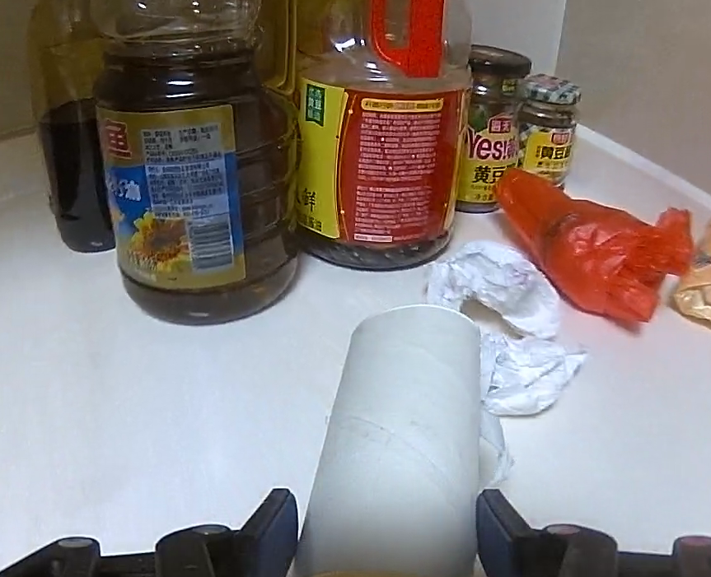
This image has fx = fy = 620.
Estimate depth: the point at (122, 355).
A) 0.521 m
B) 0.322 m
Answer: B
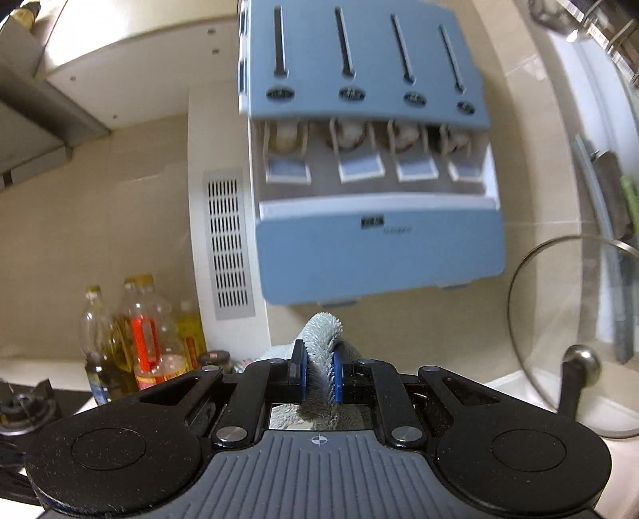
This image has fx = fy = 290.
Estimate depth: the point at (110, 201).
A) 0.434 m
B) 0.637 m
C) 0.295 m
D) 0.201 m
Answer: B
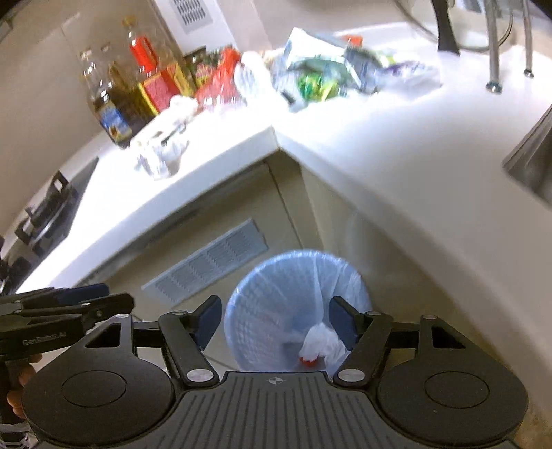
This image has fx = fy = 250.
Estimate depth: the point at (238, 328).
A) 0.168 m
B) 0.436 m
C) 0.701 m
D) 0.271 m
Answer: B
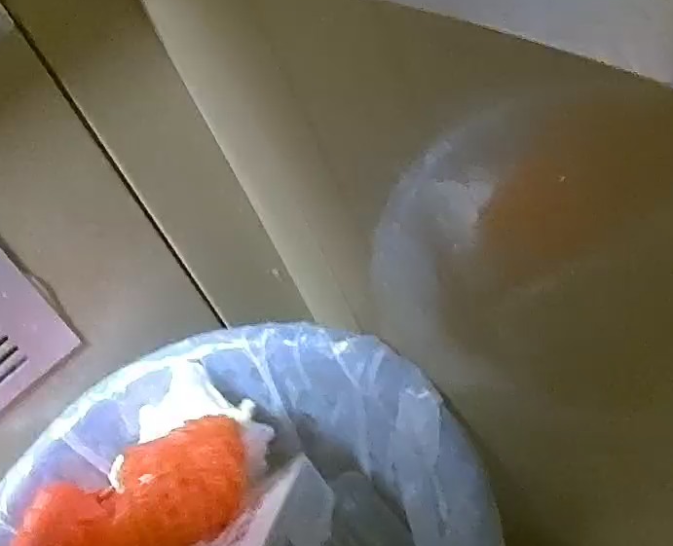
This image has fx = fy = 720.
Estimate depth: the point at (397, 60).
A) 0.144 m
B) 1.280 m
C) 0.618 m
D) 0.298 m
Answer: A
